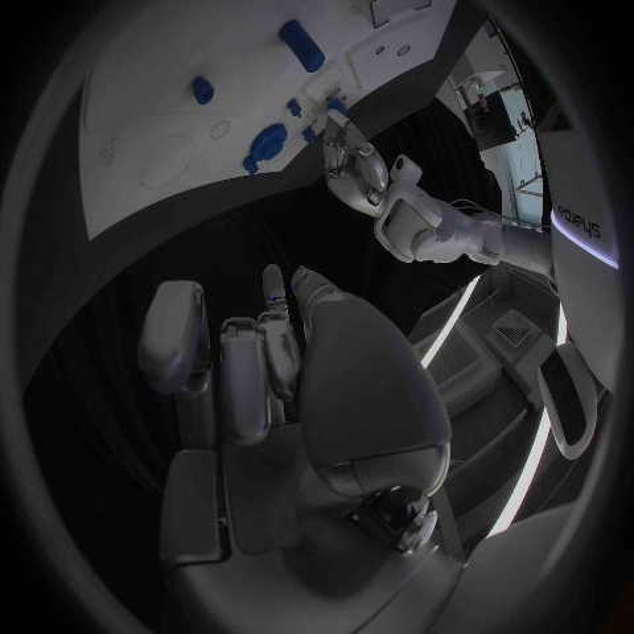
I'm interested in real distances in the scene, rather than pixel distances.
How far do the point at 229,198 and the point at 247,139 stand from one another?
0.546 ft

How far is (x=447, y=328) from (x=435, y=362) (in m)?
0.651

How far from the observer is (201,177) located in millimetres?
191

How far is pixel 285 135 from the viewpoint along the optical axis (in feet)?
0.724

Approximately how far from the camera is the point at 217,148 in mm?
165

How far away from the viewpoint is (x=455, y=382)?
1713mm

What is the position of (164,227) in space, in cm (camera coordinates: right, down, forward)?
(-24.2, -11.6, 21.6)

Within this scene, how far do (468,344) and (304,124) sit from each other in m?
2.728

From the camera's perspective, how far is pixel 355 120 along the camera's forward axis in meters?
0.334

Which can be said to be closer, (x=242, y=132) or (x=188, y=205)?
(x=242, y=132)

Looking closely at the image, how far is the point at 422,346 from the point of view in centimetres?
203.5

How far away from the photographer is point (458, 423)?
1.686m

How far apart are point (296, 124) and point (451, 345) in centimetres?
264.1

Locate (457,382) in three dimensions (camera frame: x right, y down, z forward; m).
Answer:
(1.767, 0.647, 1.696)

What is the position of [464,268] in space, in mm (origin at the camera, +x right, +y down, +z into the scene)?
(1203, -303, 1096)

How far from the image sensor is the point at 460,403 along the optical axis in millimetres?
1665

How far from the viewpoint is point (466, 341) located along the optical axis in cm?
189.1

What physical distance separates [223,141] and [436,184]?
1.340m

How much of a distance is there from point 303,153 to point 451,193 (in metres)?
1.231
